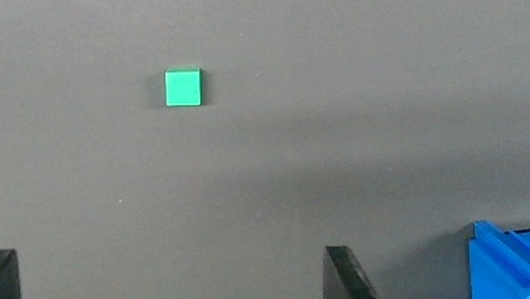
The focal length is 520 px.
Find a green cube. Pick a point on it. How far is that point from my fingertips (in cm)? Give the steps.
Where the fingertips would meet: at (173, 282), depth ≈ 16.4 cm
Green cube: at (182, 80), depth ≈ 54.6 cm
Forward = object depth − fingertip depth = 54.6 − 16.4 = 38.2 cm
Right of the fingertips ≈ -1.4 cm
Down from the fingertips ≈ -6.8 cm
Distance = √(forward² + right² + down²) = √(38.2² + (-1.4)² + (-6.8)²) = 38.8 cm
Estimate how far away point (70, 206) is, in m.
0.603
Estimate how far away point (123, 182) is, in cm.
59.8
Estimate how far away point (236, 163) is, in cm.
59.2
